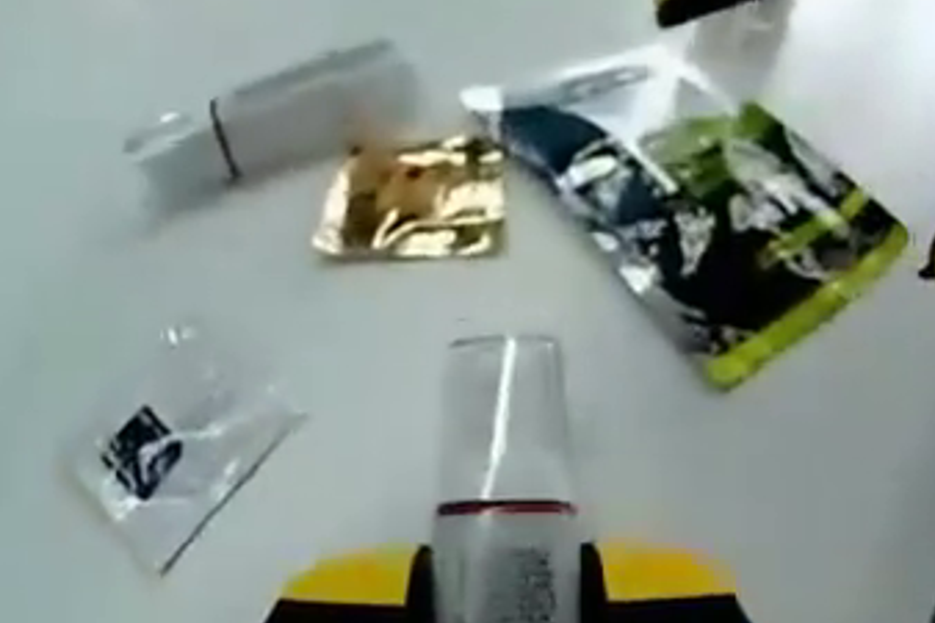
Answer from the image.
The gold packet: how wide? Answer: 2.5 inches
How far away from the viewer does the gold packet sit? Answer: 8.0 inches
